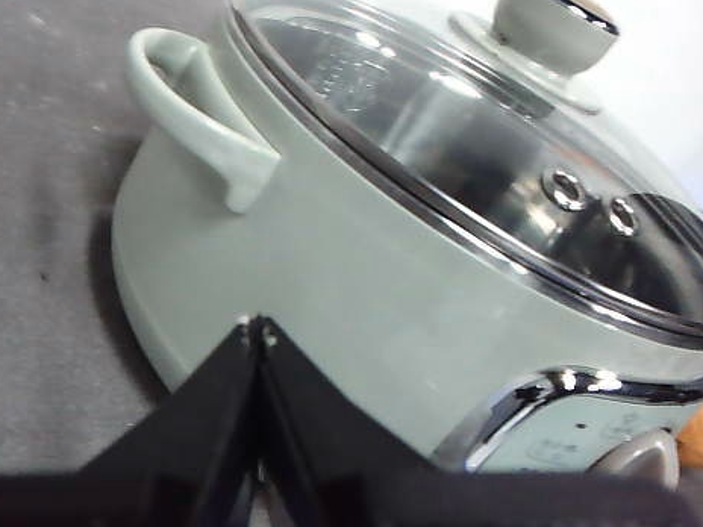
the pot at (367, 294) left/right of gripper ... Right.
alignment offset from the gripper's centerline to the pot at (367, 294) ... Right: 3.2 cm, down: 2.2 cm.
